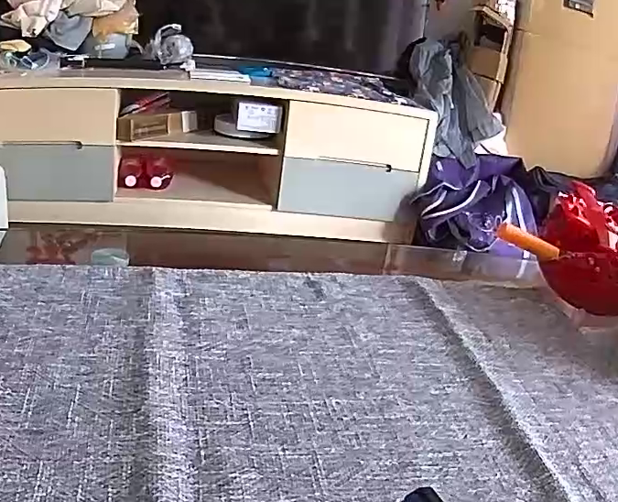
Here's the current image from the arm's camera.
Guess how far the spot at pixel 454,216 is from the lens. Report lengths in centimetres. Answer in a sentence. The spot at pixel 454,216 sits 180.0 centimetres from the camera.
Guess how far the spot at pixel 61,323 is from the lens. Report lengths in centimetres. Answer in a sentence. The spot at pixel 61,323 sits 46.7 centimetres from the camera.
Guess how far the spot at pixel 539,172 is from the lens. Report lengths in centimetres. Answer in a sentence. The spot at pixel 539,172 sits 185.6 centimetres from the camera.
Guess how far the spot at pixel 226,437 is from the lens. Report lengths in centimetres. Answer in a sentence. The spot at pixel 226,437 sits 37.6 centimetres from the camera.
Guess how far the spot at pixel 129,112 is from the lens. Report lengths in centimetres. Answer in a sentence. The spot at pixel 129,112 sits 164.0 centimetres from the camera.
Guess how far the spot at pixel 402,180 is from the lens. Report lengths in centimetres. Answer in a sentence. The spot at pixel 402,180 sits 183.7 centimetres from the camera.
